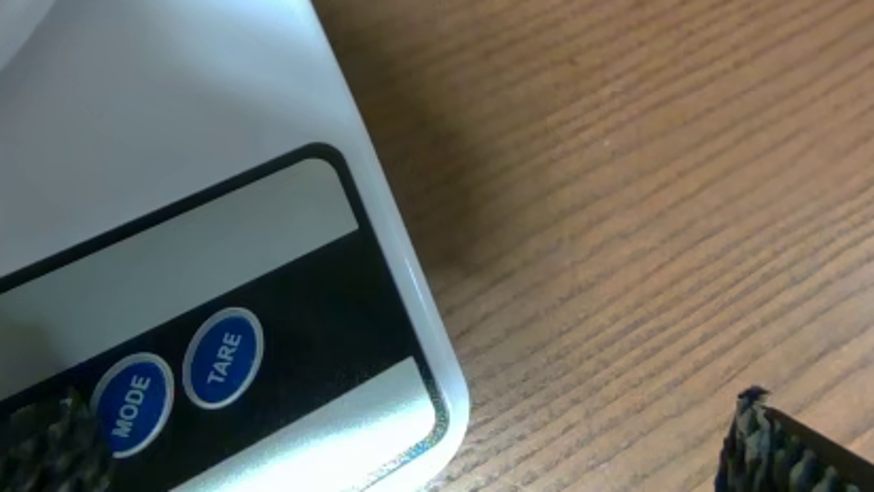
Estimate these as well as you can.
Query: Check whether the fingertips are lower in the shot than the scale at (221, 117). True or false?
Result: True.
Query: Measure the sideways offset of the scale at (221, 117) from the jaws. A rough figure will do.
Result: Left by 0.03 meters.
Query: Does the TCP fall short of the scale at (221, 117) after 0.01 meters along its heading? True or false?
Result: True.
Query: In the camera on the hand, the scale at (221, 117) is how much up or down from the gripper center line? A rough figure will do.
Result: Up by 0.04 meters.
